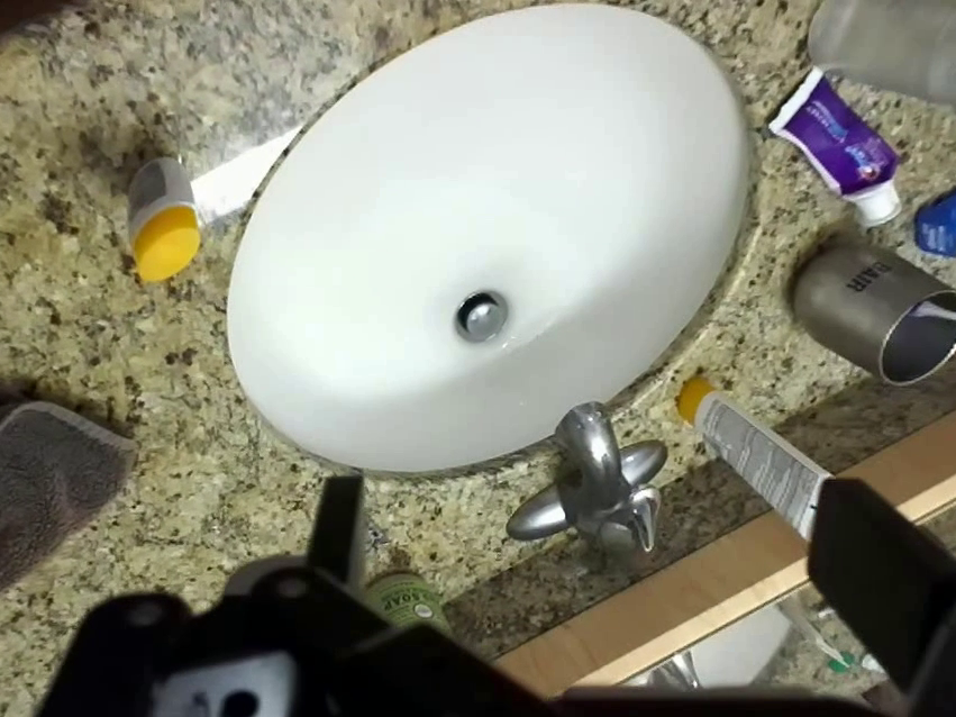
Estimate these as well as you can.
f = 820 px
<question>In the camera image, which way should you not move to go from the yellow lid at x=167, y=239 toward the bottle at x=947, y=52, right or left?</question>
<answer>left</answer>
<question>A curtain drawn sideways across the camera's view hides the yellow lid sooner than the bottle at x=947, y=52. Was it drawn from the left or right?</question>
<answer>left</answer>
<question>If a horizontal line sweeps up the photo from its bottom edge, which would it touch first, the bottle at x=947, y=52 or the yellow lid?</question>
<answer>the yellow lid</answer>
